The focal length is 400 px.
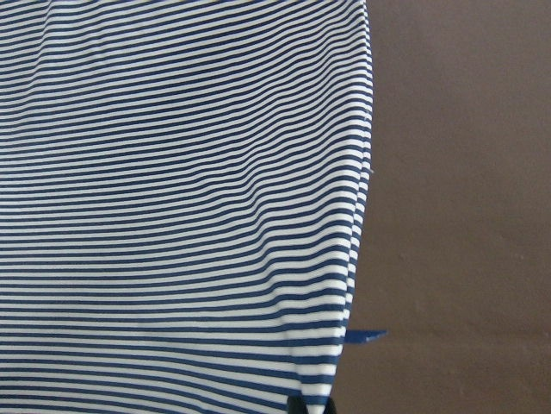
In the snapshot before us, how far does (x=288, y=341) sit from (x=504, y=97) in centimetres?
21.2

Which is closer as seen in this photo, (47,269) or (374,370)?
(47,269)

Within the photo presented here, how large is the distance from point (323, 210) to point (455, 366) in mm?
160

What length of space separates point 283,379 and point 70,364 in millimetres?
133

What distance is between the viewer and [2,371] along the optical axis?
235 millimetres

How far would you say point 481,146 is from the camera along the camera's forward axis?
0.871 feet

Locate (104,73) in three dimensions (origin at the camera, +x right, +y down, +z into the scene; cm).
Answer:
(-12.3, -9.4, 28.4)

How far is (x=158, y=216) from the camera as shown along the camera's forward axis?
0.818ft

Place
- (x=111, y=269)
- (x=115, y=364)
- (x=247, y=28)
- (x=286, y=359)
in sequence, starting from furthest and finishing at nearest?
(x=247, y=28) → (x=111, y=269) → (x=115, y=364) → (x=286, y=359)

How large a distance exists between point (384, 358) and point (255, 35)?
239 millimetres

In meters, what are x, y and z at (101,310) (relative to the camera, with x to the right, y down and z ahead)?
(-0.105, 0.062, 0.238)

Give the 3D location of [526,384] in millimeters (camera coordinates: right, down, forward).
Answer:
(164, 117, 261)

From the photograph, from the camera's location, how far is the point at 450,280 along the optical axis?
0.887ft

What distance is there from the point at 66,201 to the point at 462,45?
0.935ft

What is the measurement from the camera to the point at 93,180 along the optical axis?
266 mm

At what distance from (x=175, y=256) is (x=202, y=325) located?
0.05 m

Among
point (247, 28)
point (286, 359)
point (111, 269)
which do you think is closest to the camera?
point (286, 359)

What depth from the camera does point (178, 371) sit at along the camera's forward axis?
0.693 ft

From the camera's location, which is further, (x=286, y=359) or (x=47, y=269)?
(x=47, y=269)

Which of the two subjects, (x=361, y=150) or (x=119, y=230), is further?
(x=119, y=230)

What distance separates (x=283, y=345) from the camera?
191mm

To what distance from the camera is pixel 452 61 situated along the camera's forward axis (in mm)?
269

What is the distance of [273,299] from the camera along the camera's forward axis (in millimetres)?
202
